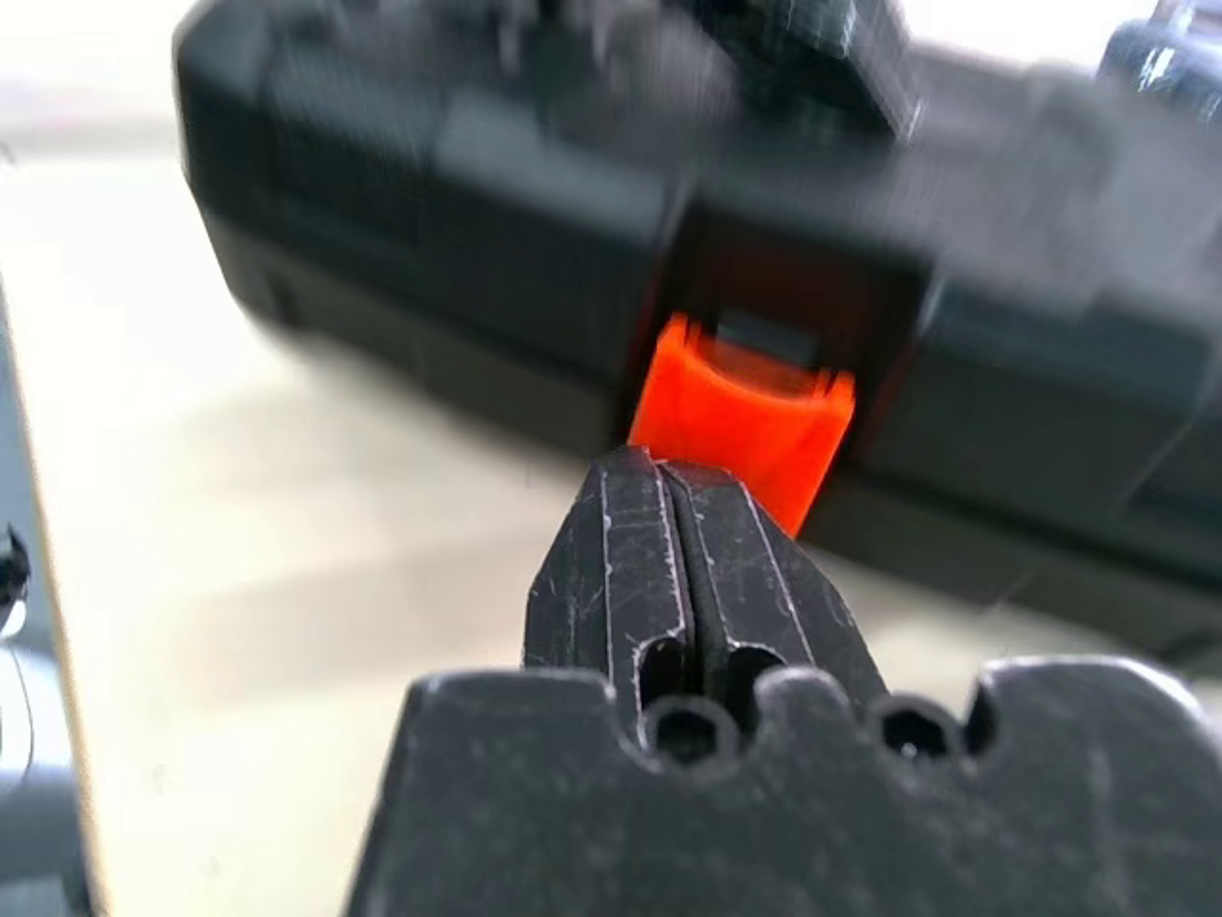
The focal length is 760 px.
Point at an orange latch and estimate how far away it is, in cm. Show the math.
Location: (743, 419)
Edge pixels: (643, 392), (833, 459)
Size in pixels = sqrt((833 - 643)^2 + (459 - 392)^2) = 201 px
Actual size ≈ 2.9 cm
Distance = focal length * actual size / size in pixels = 760 * 2.9 / 201 = 11.0 cm
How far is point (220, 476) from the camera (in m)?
0.14
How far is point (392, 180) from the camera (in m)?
0.11
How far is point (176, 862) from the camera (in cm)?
9.4
